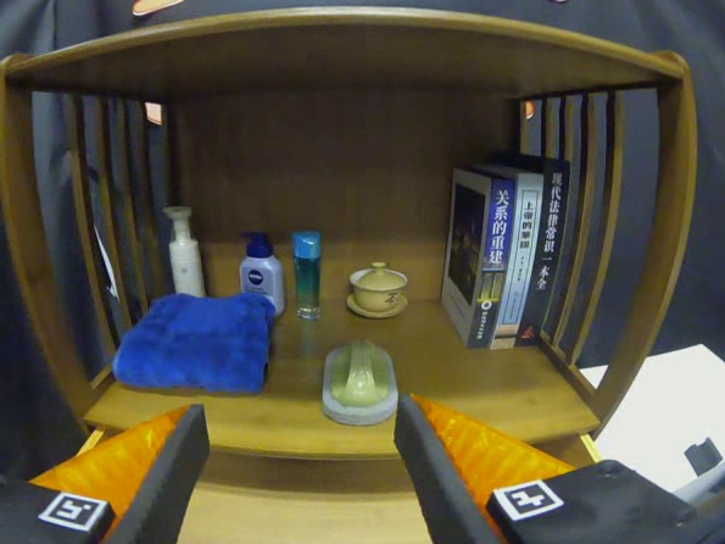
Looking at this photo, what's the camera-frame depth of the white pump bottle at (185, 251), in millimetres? 547 mm
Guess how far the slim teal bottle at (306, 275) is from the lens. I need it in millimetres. 576 mm
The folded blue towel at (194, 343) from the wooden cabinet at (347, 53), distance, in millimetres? 375 mm
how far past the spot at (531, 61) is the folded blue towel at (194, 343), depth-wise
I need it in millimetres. 110 mm
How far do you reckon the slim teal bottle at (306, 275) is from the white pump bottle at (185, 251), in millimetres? 184 mm
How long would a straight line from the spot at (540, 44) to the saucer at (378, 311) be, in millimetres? 458 mm
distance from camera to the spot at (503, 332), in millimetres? 500 mm
